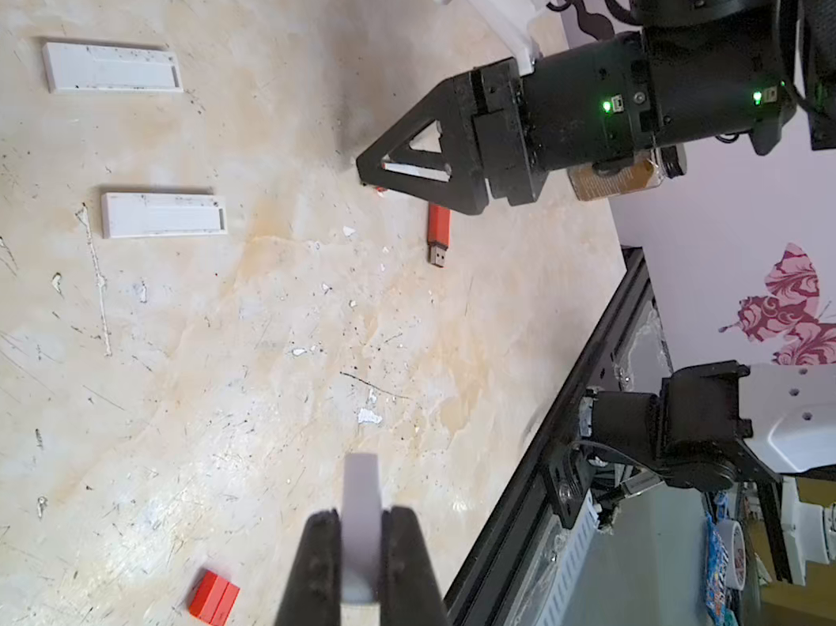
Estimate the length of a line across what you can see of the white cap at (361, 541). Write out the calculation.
Real span ≈ 2.6 cm
Edge pixels: (361, 452), (361, 605)
Span in the image = 605 - 452 = 153 px
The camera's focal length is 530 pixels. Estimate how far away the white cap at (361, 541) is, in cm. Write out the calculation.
Depth = focal length × real span / span in the image = 530 × 2.6 / 153 = 9.0 cm
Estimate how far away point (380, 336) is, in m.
0.335
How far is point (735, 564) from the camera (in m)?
0.799
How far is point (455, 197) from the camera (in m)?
0.292
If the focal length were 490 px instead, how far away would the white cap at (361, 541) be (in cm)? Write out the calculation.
Depth = focal length × real span / span in the image = 490 × 2.6 / 153 = 8.3 cm
